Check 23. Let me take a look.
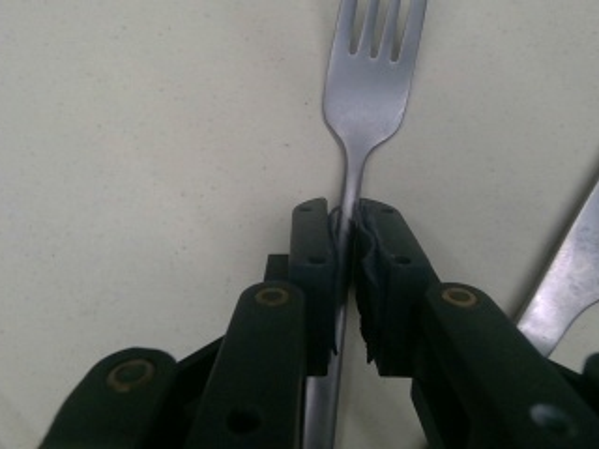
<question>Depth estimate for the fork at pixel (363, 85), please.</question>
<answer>11.4 cm</answer>
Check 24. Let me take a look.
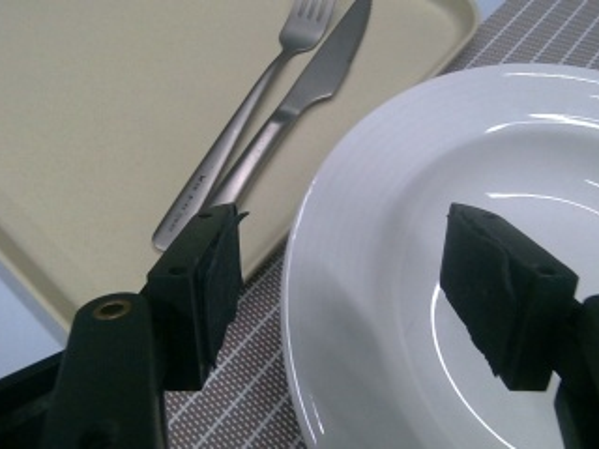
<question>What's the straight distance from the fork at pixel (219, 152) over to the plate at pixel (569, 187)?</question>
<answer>15.7 cm</answer>
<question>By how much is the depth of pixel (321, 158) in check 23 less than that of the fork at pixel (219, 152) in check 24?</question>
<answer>8.0 cm</answer>
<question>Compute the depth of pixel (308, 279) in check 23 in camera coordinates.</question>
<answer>7.7 cm</answer>
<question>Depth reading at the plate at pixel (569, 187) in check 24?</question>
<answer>17.1 cm</answer>
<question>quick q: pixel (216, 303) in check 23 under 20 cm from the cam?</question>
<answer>Yes</answer>
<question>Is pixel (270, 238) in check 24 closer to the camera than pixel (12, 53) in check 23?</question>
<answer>No</answer>
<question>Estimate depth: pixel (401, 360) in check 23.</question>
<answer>7.9 cm</answer>
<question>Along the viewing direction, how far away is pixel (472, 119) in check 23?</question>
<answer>11.2 cm</answer>
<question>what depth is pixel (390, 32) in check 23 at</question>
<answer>11.5 cm</answer>
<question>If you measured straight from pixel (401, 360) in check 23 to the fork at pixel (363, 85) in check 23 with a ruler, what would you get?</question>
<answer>7.5 cm</answer>
